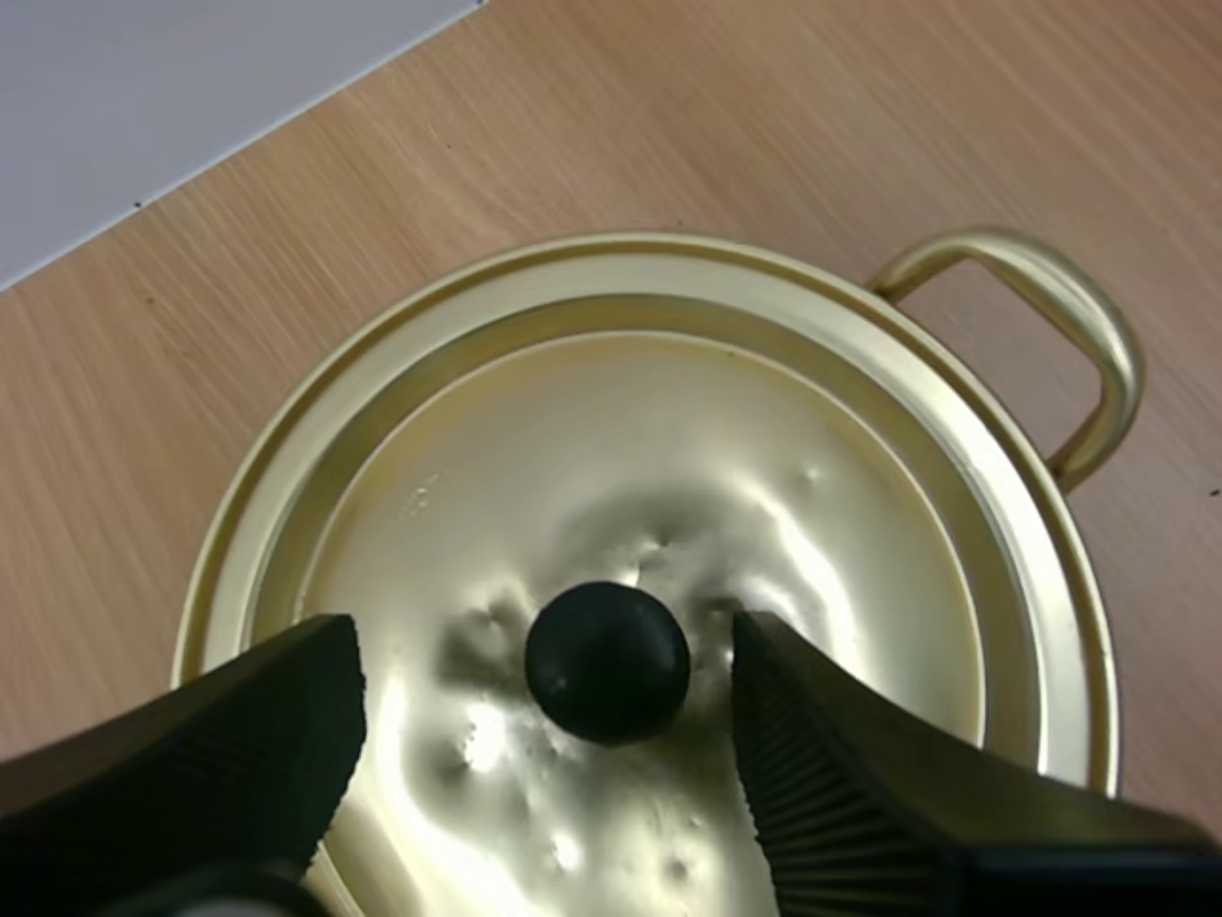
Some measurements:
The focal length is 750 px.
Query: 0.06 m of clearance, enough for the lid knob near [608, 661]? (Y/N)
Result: Y
